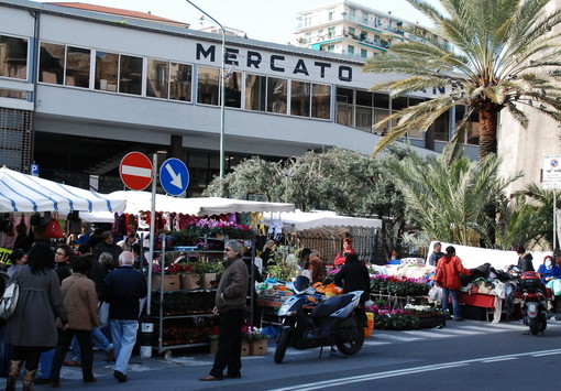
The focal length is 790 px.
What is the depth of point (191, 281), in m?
12.422
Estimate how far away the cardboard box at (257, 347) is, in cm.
1268.8
